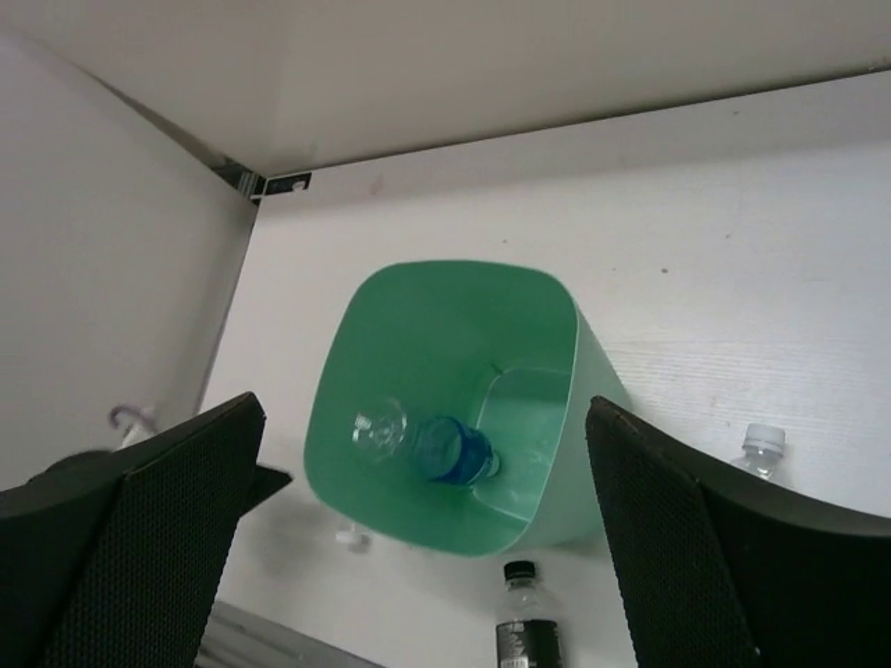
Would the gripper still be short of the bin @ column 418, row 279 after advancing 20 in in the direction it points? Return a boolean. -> false
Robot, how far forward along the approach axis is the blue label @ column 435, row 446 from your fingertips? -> 6.4 in
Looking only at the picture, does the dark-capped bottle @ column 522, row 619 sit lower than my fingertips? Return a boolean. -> true
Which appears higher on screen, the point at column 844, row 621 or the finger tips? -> the finger tips
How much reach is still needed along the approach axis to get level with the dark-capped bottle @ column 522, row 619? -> 1.5 in
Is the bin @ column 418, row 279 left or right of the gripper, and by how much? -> 0.7 in to the left
